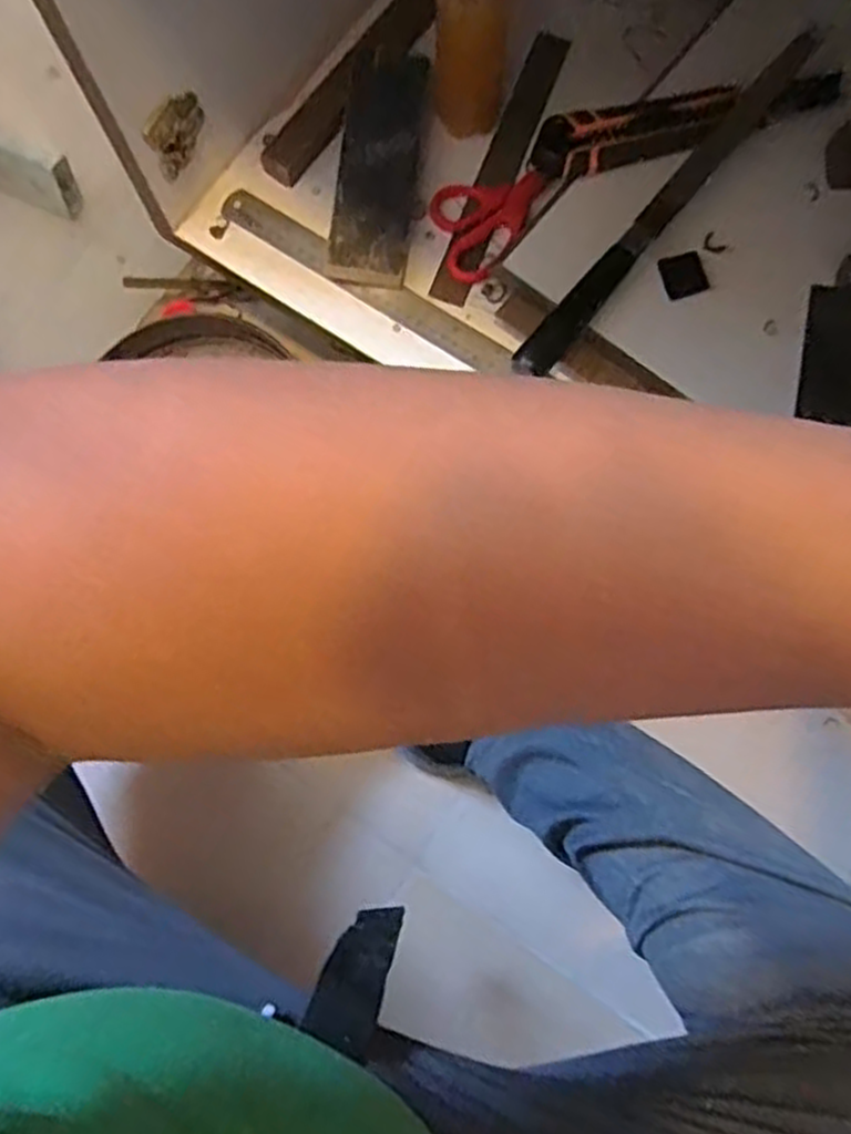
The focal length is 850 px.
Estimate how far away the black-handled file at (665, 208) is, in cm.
57.4
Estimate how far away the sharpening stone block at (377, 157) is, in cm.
64.2
